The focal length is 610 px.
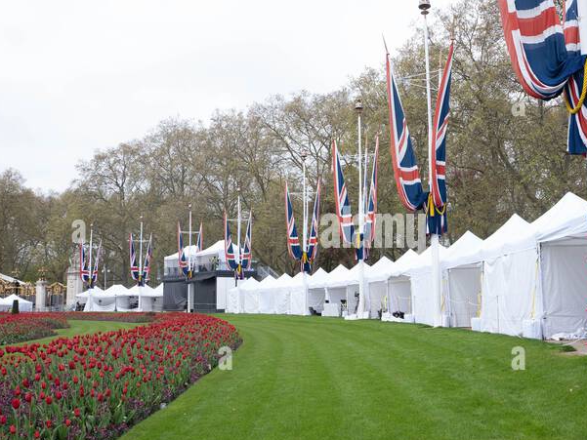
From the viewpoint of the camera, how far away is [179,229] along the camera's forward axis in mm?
61257

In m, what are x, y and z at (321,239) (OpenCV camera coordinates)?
(2.55, 1.72, 51.16)

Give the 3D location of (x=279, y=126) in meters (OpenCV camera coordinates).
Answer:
(-0.96, -8.56, 58.83)

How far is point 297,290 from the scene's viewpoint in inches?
1668

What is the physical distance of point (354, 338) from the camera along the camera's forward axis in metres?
19.5

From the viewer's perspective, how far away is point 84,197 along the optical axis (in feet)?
236

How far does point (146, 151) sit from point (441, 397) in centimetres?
6645

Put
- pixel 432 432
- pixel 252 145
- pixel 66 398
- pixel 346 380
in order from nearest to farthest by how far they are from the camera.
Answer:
1. pixel 432 432
2. pixel 66 398
3. pixel 346 380
4. pixel 252 145

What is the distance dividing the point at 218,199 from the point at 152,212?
9.29 m

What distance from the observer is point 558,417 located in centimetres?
683

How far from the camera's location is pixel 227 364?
13907mm

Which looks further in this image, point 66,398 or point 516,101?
point 516,101

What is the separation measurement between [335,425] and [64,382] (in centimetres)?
395

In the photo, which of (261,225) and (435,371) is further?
(261,225)

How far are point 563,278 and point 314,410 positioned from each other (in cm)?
911

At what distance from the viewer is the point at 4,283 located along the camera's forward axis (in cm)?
6013

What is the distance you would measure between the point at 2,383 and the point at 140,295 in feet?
175

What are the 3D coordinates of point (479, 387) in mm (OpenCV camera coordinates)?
(2894, 2612, 9042)

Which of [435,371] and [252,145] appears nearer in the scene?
[435,371]

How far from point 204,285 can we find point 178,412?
168ft

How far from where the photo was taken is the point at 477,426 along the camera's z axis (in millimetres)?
7029

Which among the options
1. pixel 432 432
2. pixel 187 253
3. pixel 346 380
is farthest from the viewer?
pixel 187 253

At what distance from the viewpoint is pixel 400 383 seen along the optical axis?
10.2 meters
